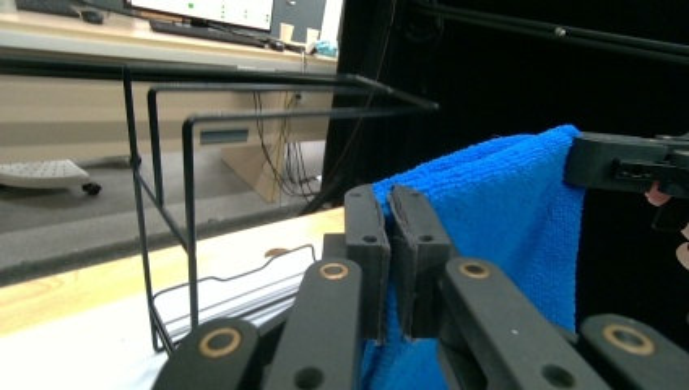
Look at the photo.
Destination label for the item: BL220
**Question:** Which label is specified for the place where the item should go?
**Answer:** The specified destination label is BL220.

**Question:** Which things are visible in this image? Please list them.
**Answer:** Gripper, blue cloth, wire rack, desk, monitor, keyboard, cables

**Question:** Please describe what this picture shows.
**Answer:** A dark robotic gripper holds a piece of fabric beside a black wire rack on a light tabletop, with a desk and a computer screen in the background.

**Question:** Check the photo: how much farther is the surface at [164, 20] than the surface at [657, 189]? [cm]
**Answer:** 128.9 cm

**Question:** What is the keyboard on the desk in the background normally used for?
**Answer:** Typing on a computer

